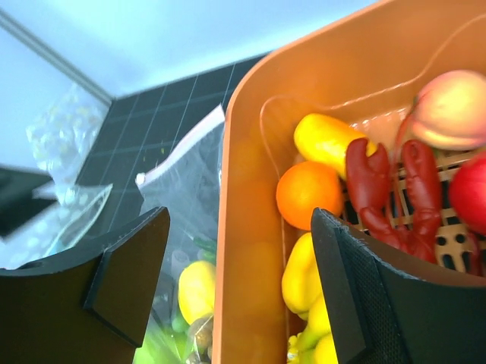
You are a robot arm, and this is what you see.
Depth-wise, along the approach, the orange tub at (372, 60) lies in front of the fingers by 213 mm.
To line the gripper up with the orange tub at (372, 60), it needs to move 135 mm right.
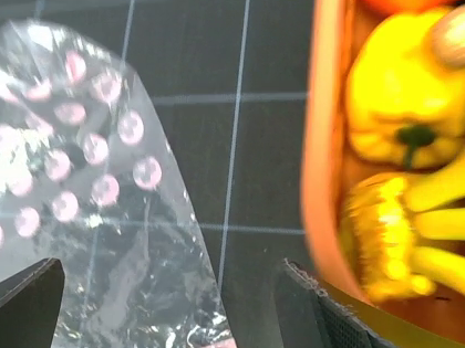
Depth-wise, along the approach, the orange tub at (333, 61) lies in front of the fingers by 68 mm.
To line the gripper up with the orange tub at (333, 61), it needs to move 62 mm right.
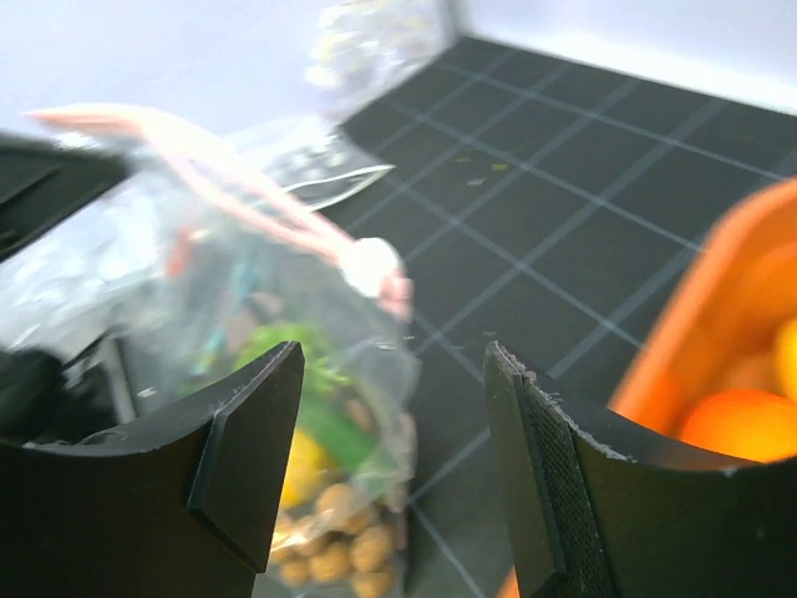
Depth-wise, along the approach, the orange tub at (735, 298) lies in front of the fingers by 83 mm.
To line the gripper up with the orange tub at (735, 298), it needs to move 180 mm right.
